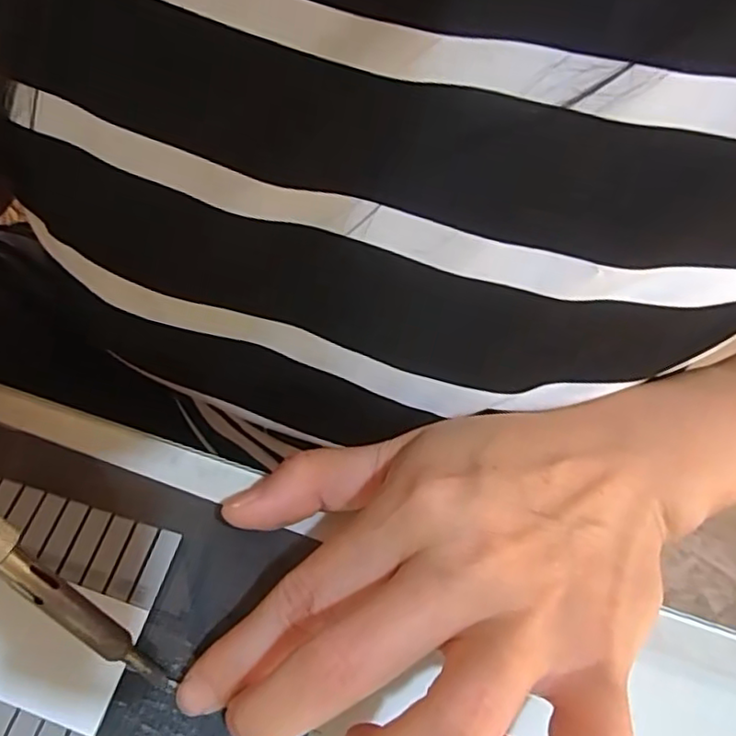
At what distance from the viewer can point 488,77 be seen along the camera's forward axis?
0.544 ft

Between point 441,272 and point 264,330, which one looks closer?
point 441,272

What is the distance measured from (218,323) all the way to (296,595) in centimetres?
10.0

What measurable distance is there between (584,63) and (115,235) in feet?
0.503

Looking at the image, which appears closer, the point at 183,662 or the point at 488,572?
the point at 488,572

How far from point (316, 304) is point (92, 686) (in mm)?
133

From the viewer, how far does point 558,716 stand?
0.464 feet

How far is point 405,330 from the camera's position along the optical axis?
0.664 ft

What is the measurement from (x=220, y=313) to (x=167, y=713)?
0.126 metres

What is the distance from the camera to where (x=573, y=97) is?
6.31 inches

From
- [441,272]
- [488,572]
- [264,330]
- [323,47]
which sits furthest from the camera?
[264,330]

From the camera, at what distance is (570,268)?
0.587 ft

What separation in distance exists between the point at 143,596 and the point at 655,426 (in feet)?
0.559

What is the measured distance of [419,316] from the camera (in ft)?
0.654

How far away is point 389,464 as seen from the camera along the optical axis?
0.632 feet

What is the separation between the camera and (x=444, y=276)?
0.191 m

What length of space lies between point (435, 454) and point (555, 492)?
0.115 feet

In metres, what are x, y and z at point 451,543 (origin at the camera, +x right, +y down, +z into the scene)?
(0.021, 0.044, 0.154)

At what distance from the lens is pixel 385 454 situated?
195 millimetres

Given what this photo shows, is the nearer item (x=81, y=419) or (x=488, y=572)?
(x=488, y=572)

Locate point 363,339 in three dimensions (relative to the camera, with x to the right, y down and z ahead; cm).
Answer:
(-0.2, -0.9, 20.8)

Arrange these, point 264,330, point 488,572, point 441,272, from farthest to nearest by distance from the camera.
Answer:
point 264,330 > point 441,272 > point 488,572

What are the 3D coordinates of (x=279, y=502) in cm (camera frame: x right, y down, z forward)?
(-2.7, 4.1, 18.2)
